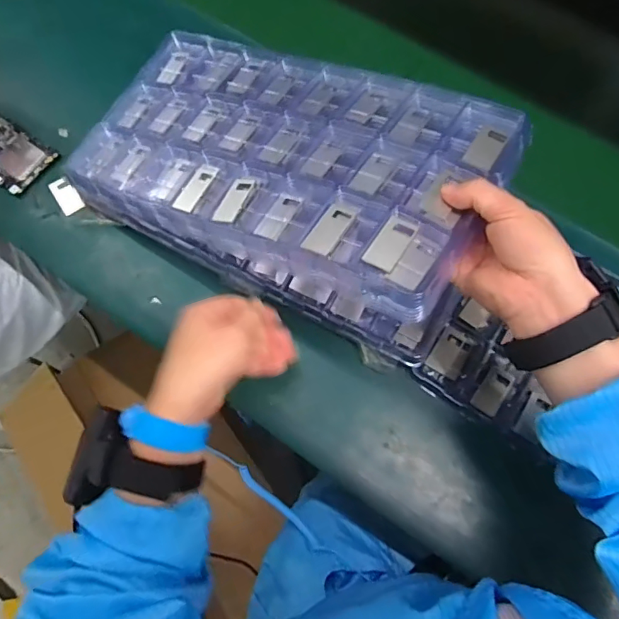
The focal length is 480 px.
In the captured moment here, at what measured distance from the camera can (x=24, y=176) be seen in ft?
1.708

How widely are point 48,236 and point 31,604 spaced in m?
0.338

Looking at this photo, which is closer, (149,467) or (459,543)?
(149,467)

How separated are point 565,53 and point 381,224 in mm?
566

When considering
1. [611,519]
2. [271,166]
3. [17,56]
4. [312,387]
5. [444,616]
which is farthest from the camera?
[17,56]

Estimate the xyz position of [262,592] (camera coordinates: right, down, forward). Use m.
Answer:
(-0.053, 0.321, 0.550)

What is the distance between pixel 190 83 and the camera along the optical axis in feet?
1.614

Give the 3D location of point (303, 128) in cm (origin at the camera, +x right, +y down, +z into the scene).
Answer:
(-0.5, -15.7, 41.8)

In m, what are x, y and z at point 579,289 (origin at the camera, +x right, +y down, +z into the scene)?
(0.171, -0.013, 0.305)

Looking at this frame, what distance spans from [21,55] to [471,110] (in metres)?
0.554

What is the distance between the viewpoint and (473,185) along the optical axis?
33.1 centimetres

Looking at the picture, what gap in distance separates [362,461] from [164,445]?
0.633 ft

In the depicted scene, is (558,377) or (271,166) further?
(271,166)

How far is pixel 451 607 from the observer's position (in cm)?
28.1

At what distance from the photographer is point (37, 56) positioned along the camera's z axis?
608 millimetres

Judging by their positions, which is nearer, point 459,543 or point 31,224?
point 459,543

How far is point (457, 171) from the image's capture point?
1.198 ft

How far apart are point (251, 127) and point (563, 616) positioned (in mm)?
415

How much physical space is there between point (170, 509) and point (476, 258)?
279mm

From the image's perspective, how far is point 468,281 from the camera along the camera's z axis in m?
0.350

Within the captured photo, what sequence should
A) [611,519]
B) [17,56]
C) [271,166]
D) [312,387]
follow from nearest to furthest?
1. [611,519]
2. [271,166]
3. [312,387]
4. [17,56]

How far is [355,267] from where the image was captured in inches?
12.74

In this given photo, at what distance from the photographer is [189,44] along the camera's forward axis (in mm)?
524
